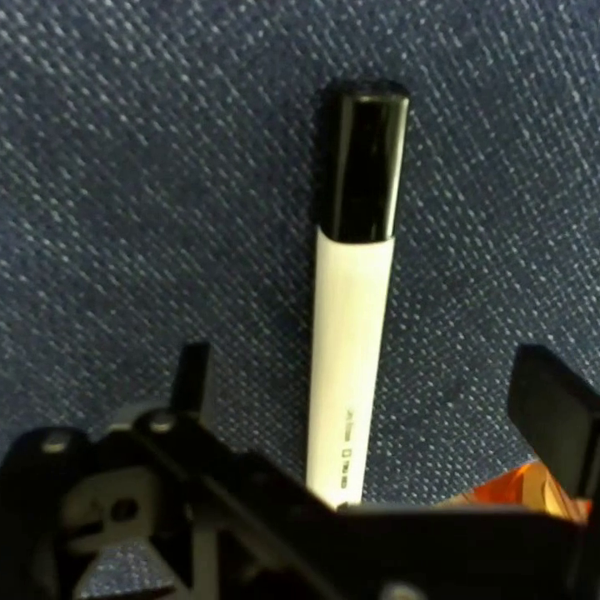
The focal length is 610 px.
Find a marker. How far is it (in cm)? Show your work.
Pixel: (353, 247)
Endpoints: (315, 291), (386, 298)
Size in the image = √((386 − 315)² + (298 − 291)²) = 71 px
Real size ≈ 1.9 cm
Depth = focal length × real size / size in the image = 610 × 1.9 / 71 = 16.3 cm
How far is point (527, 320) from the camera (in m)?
0.19
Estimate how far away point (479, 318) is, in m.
0.19
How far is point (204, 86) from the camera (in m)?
0.14
